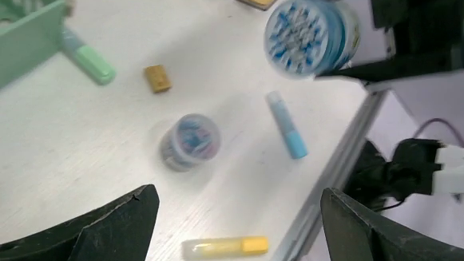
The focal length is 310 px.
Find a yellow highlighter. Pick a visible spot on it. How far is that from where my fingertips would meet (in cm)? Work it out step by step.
Where the fingertips would meet: at (238, 193), depth ≈ 14.9 cm
Yellow highlighter: at (216, 247), depth ≈ 38.6 cm
Forward = object depth - fingertip depth = 38.6 - 14.9 = 23.7 cm
Right of the fingertips ≈ -3.6 cm
Down from the fingertips ≈ 9.3 cm
Straight-line distance = sqrt(forward^2 + right^2 + down^2) = sqrt(23.7^2 + (-3.6)^2 + 9.3^2) = 25.7 cm
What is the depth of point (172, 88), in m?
0.423
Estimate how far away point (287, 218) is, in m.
0.477
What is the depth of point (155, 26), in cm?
43.3
